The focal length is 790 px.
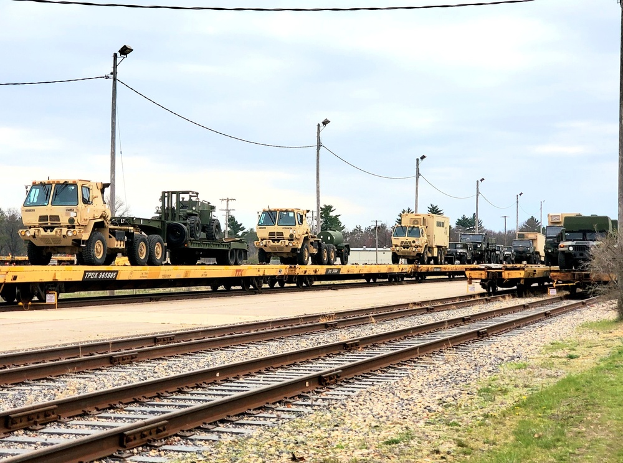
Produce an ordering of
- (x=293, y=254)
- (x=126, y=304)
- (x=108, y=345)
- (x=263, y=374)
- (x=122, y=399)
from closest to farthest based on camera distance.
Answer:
1. (x=122, y=399)
2. (x=263, y=374)
3. (x=108, y=345)
4. (x=126, y=304)
5. (x=293, y=254)

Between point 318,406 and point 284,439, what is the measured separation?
1688 millimetres

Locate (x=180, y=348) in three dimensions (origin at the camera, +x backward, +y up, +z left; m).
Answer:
(-13.14, -1.95, 2.19)

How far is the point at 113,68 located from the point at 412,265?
19940 millimetres

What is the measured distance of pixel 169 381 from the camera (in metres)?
9.46

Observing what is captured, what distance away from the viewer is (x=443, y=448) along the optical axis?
677 centimetres

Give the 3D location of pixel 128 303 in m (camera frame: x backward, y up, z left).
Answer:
(-24.66, -2.26, 5.73)

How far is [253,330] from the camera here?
16859 mm

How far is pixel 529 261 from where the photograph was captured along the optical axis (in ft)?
199

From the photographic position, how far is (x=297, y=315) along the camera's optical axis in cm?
2098

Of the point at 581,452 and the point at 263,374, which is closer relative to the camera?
the point at 581,452

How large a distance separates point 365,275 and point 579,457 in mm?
33641

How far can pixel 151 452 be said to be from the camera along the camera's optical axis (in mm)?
6664

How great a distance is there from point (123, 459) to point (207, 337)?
8847 mm

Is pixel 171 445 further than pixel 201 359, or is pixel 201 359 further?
pixel 201 359

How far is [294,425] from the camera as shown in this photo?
775cm

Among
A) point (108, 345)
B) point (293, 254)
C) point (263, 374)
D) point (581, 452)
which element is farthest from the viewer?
point (293, 254)

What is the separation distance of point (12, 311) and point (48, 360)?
955 cm

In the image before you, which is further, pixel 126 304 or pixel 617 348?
pixel 126 304

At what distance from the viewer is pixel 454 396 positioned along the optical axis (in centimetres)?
947

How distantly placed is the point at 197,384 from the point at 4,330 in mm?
8002

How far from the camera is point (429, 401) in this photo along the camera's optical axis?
30.0 ft

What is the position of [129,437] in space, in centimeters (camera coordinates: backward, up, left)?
(-666, -175, 154)
